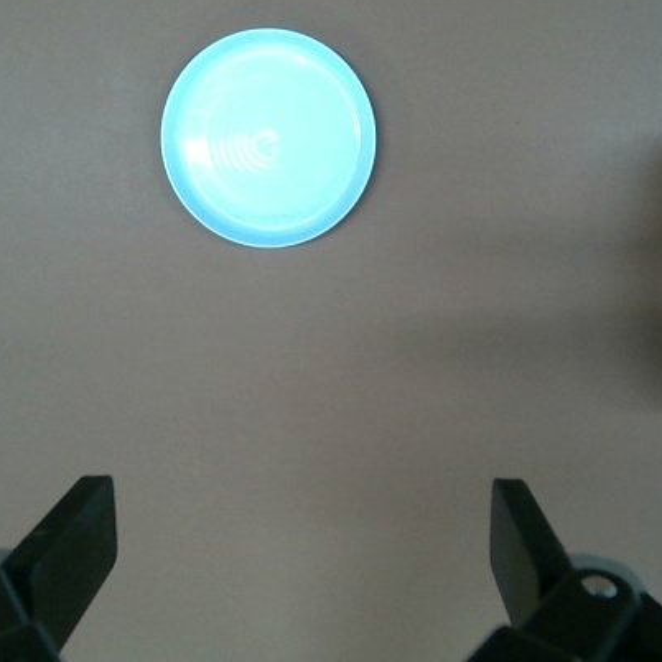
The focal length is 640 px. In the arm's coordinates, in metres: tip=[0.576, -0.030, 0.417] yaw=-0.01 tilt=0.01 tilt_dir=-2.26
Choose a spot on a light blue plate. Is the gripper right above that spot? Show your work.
Light blue plate: pixel (269, 135)
Where the gripper would land: (336, 296)
Offset right in the image ≈ -0.055 m
Offset up in the image ≈ 0.144 m
Image right, in the arm's axes = (cos(yaw), sin(yaw)) = (cos(-0.01), sin(-0.01)) = (1.000, -0.010)
Image up, in the arm's axes = (-sin(yaw), cos(yaw)) = (0.010, 1.000)
Move = offset right × image right + offset up × image up = -0.055 × (1.000, -0.010) + 0.144 × (0.010, 1.000) = (-0.054, 0.145) m
New position = tip + move = (0.576, -0.030) + (-0.054, 0.145) = (0.522, 0.115) m
Distance to move = √((-0.054)² + 0.145²) = 0.155 m
Lined up (within 0.02 m)? 0.155 ≥ 0.02, so no
